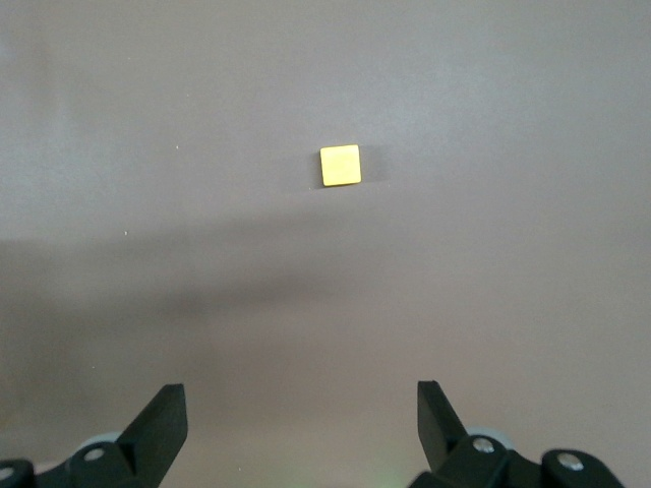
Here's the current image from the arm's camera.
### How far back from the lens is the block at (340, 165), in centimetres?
52.7 centimetres

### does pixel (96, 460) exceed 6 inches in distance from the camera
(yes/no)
no

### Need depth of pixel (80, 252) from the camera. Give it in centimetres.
60.1 centimetres

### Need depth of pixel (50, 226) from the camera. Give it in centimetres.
59.3 centimetres

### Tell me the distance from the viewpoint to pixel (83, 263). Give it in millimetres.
604 millimetres

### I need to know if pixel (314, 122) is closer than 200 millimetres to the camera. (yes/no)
no

